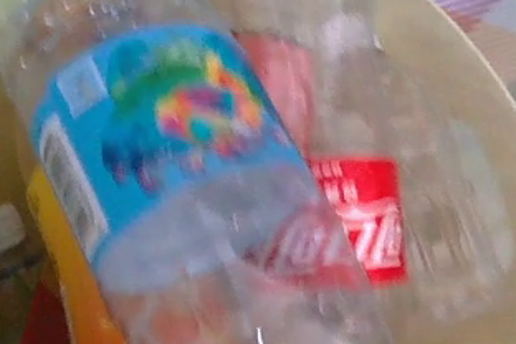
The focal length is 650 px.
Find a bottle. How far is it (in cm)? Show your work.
Position in the image: (242, 301)
Opposite edges: (128, 339), (344, 236)
Size in pixels = sqrt((344 - 128)^2 + (339 - 236)^2) = 239 px
True size ≈ 6.8 cm
Distance = focal length * true size / size in pixels = 650 * 6.8 / 239 = 18.5 cm
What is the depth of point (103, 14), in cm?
18.2
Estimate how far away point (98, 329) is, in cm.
22.0
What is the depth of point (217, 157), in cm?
16.9
